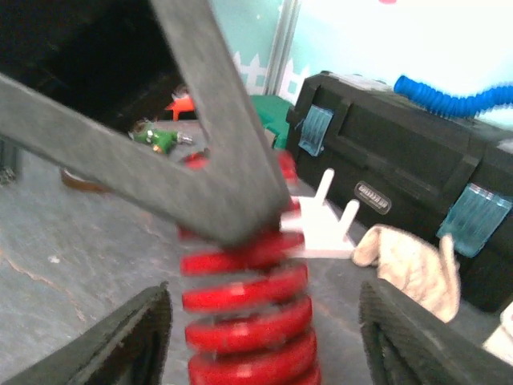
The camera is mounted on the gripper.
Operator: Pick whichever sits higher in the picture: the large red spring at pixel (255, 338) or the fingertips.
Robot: the fingertips
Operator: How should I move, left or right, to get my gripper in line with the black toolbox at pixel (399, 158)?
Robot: right
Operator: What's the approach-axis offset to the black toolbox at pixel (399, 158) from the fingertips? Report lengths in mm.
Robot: 311 millimeters
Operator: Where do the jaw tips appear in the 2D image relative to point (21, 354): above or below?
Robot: above
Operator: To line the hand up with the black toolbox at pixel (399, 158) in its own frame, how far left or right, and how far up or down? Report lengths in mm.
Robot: 182 millimeters right; 71 millimeters down
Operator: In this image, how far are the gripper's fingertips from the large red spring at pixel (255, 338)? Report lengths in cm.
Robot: 3.5 centimeters
